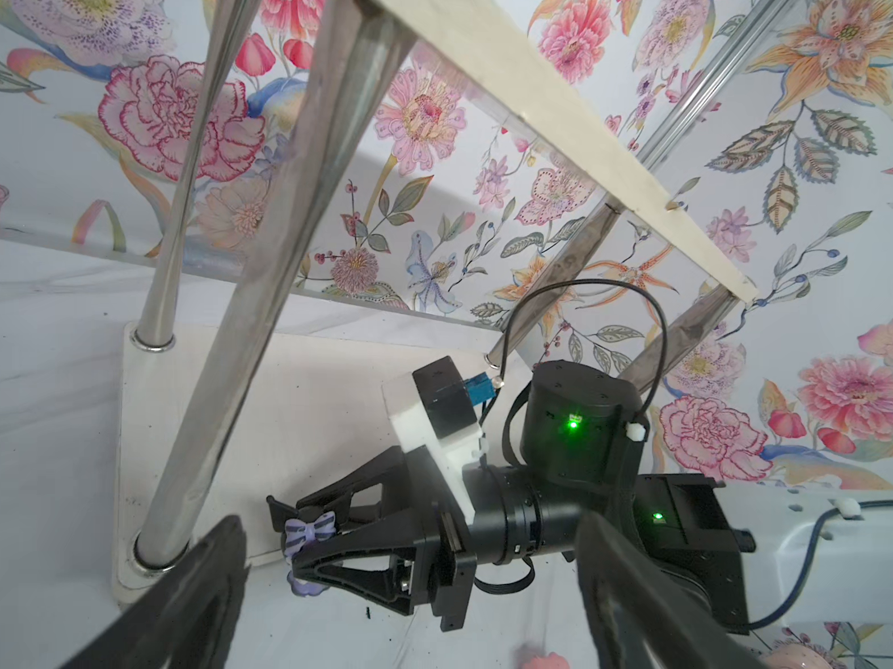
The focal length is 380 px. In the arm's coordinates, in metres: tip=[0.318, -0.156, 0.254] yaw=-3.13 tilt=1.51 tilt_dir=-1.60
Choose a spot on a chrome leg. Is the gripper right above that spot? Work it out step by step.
Chrome leg: pixel (363, 41)
Spot straight below the gripper: below the image
Gap right in the image ≈ -0.059 m
Gap up in the image ≈ 0.060 m
Image right, in the arm's axes = (cos(yaw), sin(yaw)) = (cos(-3.13), sin(-3.13)) = (-1.000, -0.012)
Image up, in the arm's axes = (-sin(yaw), cos(yaw)) = (0.012, -1.000)
Move = gap right · image right + gap up · image up = -0.059 · (-1.000, -0.012) + 0.060 · (0.012, -1.000) = (0.060, -0.059) m
Target = tip + move = (0.318, -0.156) + (0.060, -0.059) = (0.378, -0.215) m
Length of the move = √(0.060² + (-0.059)²) = 0.084 m
Lined up (within 0.02 m)? 0.084 ≥ 0.02, so no
